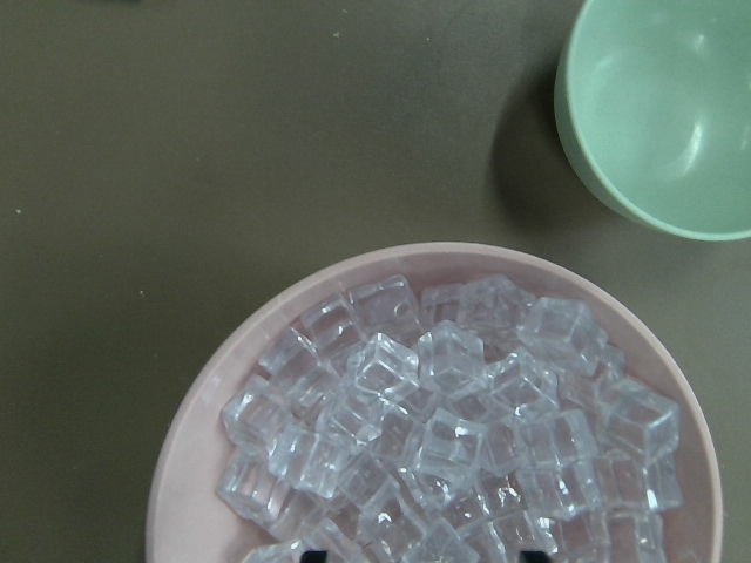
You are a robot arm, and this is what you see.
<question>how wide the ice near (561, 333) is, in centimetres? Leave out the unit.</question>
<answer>3.0</answer>
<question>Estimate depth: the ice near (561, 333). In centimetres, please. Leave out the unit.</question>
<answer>20.1</answer>
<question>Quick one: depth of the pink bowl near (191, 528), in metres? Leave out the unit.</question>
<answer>0.215</answer>
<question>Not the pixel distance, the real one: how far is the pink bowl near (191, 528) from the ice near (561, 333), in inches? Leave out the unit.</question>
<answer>6.4</answer>
